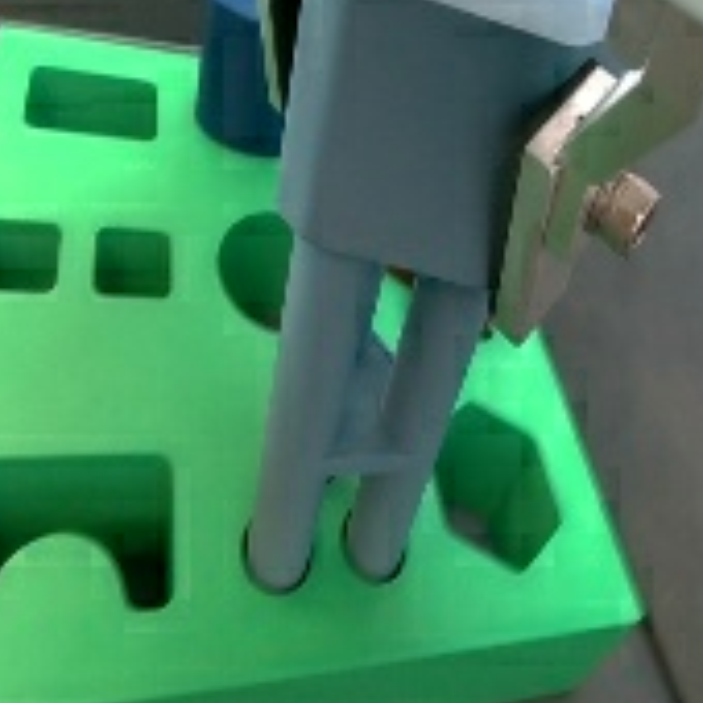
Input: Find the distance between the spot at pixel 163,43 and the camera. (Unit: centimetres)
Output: roughly 40.4 cm
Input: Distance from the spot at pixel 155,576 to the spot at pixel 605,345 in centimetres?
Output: roughly 23.1 cm
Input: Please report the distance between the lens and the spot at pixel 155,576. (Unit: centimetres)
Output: roughly 23.4 cm
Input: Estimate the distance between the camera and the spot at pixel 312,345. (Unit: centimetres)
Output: roughly 15.3 cm
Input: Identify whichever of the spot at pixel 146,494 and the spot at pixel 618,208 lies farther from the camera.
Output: the spot at pixel 146,494
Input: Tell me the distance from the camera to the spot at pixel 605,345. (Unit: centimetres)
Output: roughly 32.9 cm
